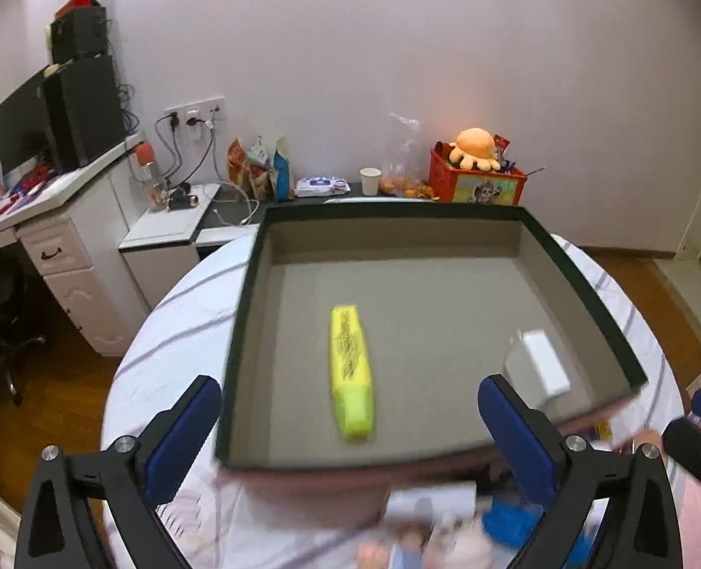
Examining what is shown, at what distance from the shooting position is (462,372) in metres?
0.218

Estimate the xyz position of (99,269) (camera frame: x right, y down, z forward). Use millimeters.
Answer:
(-784, -49, 735)

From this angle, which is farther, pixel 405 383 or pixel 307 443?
pixel 405 383

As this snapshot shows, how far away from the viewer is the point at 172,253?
88.1cm

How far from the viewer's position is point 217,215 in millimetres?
1003

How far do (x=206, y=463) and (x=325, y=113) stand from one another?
3.664ft

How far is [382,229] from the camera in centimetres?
31.0

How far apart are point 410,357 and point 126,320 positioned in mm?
1056

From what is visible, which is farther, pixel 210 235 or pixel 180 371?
pixel 210 235

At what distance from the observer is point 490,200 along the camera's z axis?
103.2 centimetres

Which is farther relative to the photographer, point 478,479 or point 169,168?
point 169,168

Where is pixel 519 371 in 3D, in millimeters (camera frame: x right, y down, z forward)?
(123, 63, 195)

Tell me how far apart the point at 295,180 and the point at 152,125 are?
0.649 m

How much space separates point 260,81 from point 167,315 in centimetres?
99.3

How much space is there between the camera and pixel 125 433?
0.166m

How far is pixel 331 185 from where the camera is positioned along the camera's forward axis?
1.107 meters

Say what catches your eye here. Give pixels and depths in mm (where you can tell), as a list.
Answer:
- small doll [405, 561]
- monitor [22, 128]
- white charger block [538, 368]: 173 mm
- red toy crate [475, 179]: 968 mm
- paper cup [371, 180]: 1074 mm
- yellow highlighter [351, 378]: 197 mm

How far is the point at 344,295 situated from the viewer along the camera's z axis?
277mm
